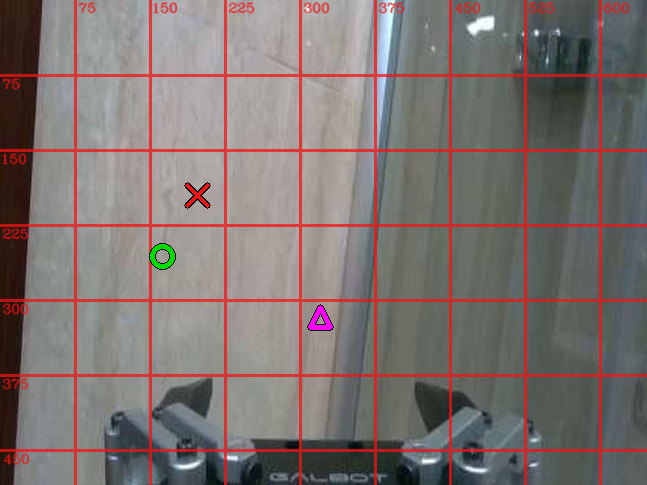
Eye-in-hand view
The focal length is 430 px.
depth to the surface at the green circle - 21 inches
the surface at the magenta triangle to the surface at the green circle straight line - 12 inches
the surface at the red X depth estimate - 22 inches
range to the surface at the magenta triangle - 29 inches
